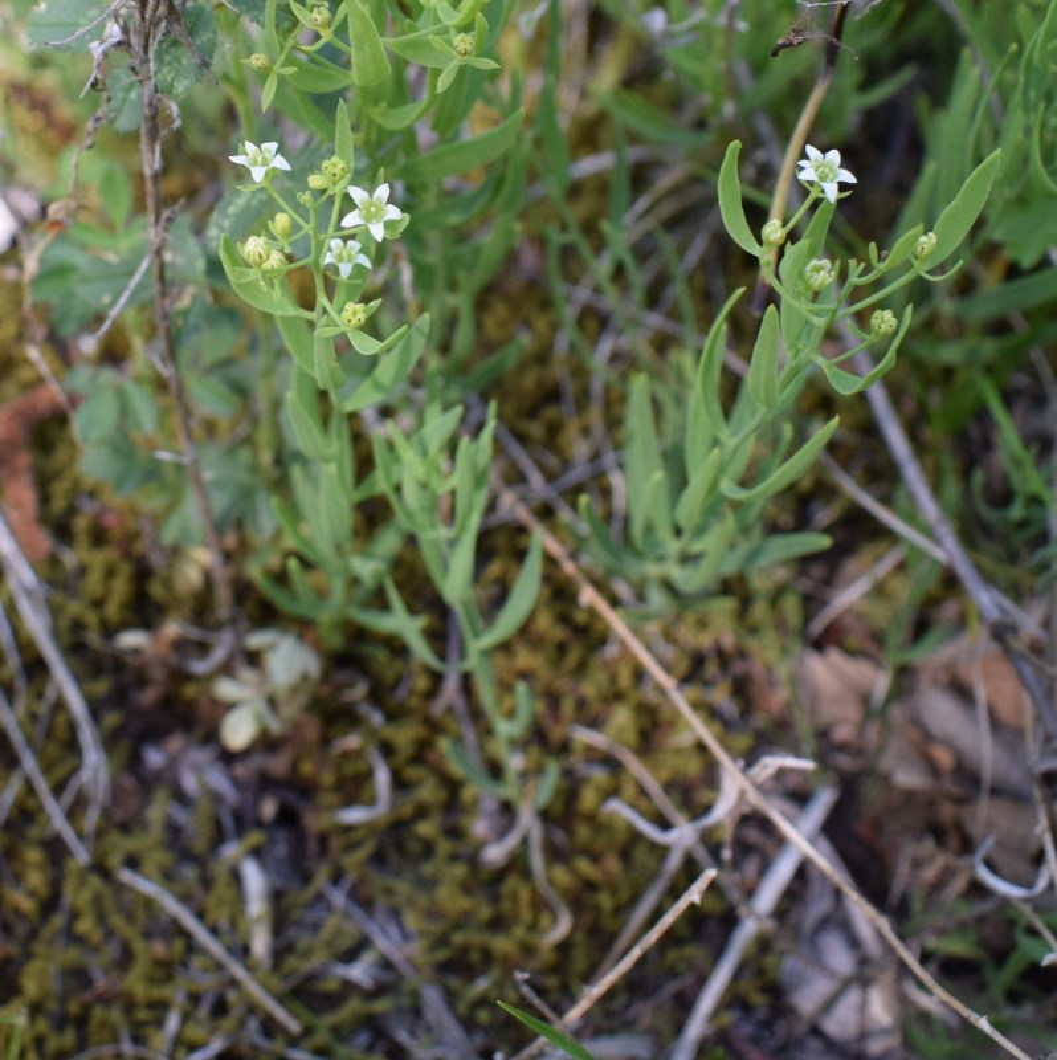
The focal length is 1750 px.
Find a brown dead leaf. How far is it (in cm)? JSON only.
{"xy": [836, 692], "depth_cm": 42.9}
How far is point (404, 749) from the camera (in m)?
0.41
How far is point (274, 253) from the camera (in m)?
0.30
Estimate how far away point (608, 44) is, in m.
0.50
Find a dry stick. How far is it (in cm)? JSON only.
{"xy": [211, 946], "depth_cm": 38.7}
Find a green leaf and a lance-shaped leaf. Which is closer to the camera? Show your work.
Green leaf: pixel (707, 390), depth ≈ 34.5 cm
Lance-shaped leaf: pixel (963, 210), depth ≈ 30.2 cm
Depths: 30.2 < 34.5
Closer: lance-shaped leaf
